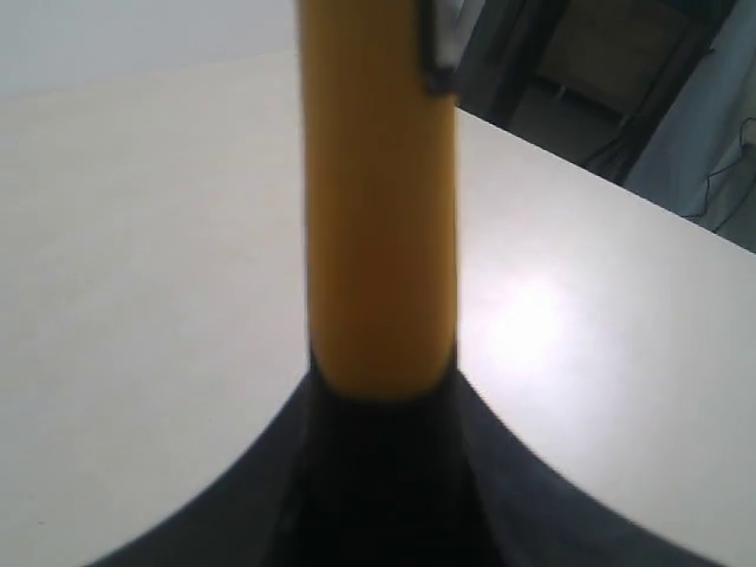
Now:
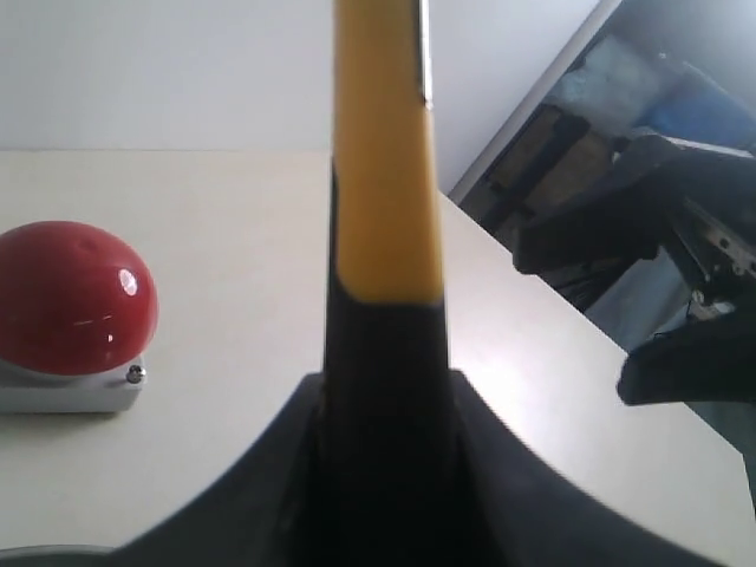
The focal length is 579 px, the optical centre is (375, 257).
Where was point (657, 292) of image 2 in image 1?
[702, 131]
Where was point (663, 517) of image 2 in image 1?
[721, 411]
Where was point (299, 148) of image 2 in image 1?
[178, 52]
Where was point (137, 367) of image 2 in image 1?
out of view
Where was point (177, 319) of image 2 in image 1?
out of view
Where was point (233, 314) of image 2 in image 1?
[23, 287]
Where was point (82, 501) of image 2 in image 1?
out of view
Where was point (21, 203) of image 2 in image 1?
out of view
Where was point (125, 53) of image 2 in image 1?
out of view
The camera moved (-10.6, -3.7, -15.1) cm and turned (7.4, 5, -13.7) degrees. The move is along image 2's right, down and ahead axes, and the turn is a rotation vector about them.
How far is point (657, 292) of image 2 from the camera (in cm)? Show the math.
Match in image 1: (702, 131)
Lens distortion: small
Corrected for the turn = (702, 131) rotated by (-7.4, -5, 13.7) degrees = (646, 281)
Disparity in x = 646 - 657 = -11 px
Pixels from centre = 646 - 375 = 271 px
Depth = (focal length * move right - pixels from centre * move ahead) / disparity = (579 * (-10.6) - 271 * (-15.1)) / (-11) = (-6137.4 - (-4092.1)) / (-11) = -2045.3 / (-11) = 185.9 cm
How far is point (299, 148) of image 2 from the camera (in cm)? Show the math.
Match in image 1: (178, 52)
Lens distortion: small
Corrected for the turn = (178, 52) rotated by (-7.4, -5, 13.7) degrees = (175, 82)
Disparity in x = 175 - 299 = -124 px
Pixels from centre = 175 - 375 = -200 px
Depth = (focal length * move right - pixels from centre * move ahead) / disparity = (579 * (-10.6) - (-200) * (-15.1)) / (-124) = (-6137.4 - 3020) / (-124) = -9157.4 / (-124) = 73.8 cm
